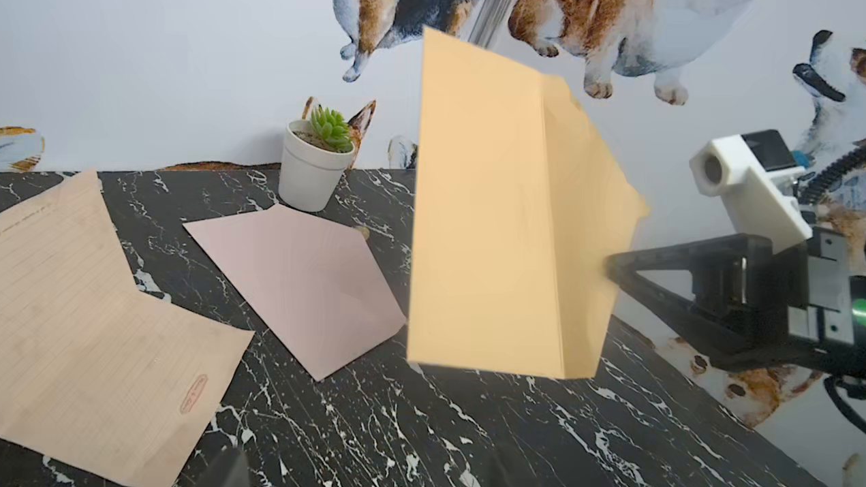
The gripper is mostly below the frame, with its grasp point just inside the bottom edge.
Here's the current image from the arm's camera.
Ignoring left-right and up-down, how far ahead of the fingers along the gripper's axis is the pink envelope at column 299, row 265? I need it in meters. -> approximately 0.349 m
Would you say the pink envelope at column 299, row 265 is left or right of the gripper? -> left
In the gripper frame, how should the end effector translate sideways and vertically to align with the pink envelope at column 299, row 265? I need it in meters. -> 0.075 m left; 0.180 m down
